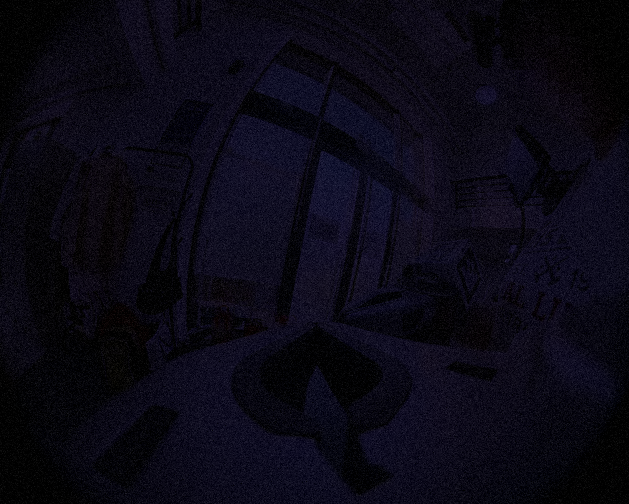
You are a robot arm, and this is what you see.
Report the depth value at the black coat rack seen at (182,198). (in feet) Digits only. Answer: 2.4
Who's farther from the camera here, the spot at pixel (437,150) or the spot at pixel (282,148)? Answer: spot at pixel (437,150)
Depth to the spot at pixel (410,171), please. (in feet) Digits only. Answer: 8.5
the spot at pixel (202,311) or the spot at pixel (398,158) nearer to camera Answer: spot at pixel (202,311)
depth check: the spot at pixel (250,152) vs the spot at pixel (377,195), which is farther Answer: spot at pixel (377,195)
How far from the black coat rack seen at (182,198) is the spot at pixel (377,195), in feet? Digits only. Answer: 7.8
